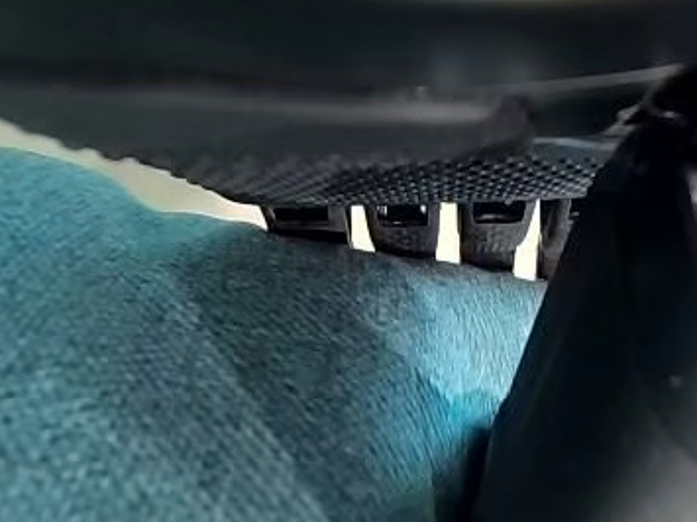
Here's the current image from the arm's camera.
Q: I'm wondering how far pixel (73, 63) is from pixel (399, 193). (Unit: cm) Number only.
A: 4.4
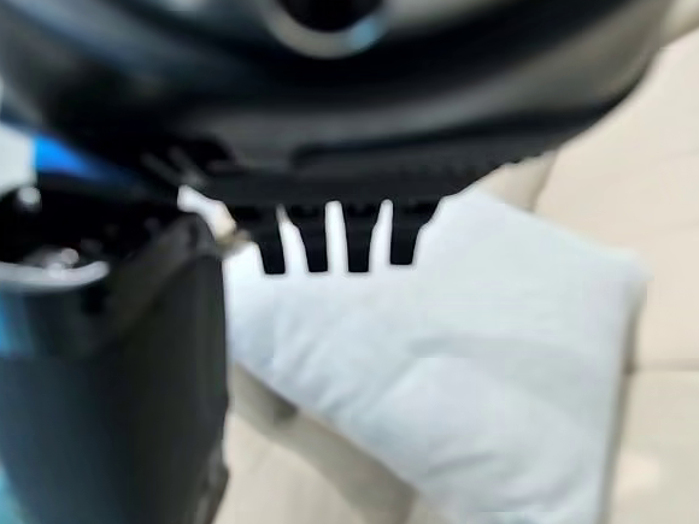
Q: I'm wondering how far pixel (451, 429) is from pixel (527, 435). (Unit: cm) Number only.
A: 5.2
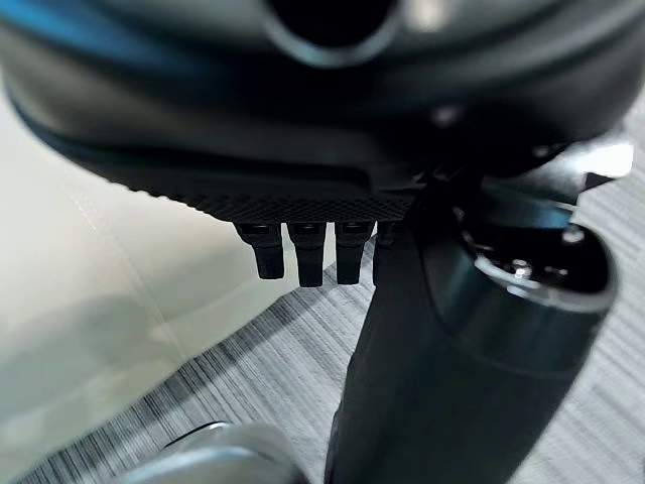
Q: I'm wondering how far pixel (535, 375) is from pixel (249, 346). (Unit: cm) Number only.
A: 59.5
